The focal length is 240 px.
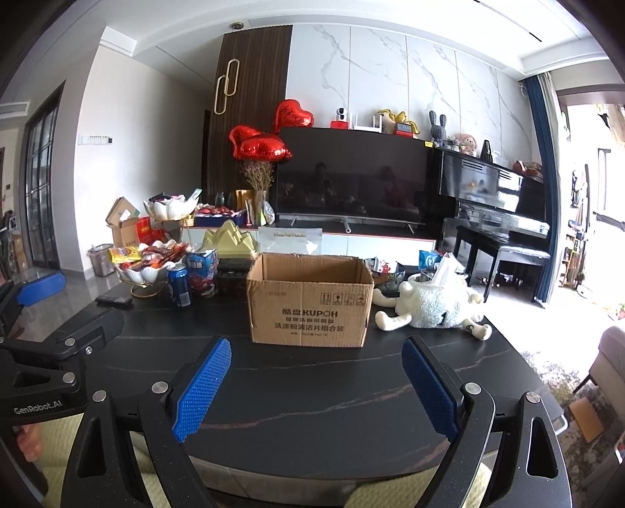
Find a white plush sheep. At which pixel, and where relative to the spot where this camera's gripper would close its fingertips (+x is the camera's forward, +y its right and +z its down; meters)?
(433, 308), offset (0.399, 0.283, 0.058)

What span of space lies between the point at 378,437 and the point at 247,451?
0.188 meters

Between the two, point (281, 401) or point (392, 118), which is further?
point (392, 118)

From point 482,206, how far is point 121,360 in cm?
201.4

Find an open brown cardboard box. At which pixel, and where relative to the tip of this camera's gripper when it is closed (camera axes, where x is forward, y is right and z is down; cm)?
(309, 299), offset (30.9, -1.3, 1.8)

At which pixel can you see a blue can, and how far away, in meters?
(180, 284), 0.556 meters

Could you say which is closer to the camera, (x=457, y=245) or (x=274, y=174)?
(x=274, y=174)

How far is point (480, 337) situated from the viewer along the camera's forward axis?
0.485 metres

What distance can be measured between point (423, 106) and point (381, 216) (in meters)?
1.127

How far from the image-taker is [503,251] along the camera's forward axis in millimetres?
1405

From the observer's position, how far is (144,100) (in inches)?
70.27

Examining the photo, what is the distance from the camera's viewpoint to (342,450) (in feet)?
0.868

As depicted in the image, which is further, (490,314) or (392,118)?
(392,118)

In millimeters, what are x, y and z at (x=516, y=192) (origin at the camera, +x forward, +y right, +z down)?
(1596, 1897, -721)

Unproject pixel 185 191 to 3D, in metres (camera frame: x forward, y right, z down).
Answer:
(3.275, -2.059, -1.234)

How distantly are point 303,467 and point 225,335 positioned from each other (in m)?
0.344

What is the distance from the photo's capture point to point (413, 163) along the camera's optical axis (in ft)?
5.636

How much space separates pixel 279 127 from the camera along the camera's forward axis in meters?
1.657

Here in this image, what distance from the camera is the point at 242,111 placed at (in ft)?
5.509

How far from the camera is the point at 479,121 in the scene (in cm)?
159.3
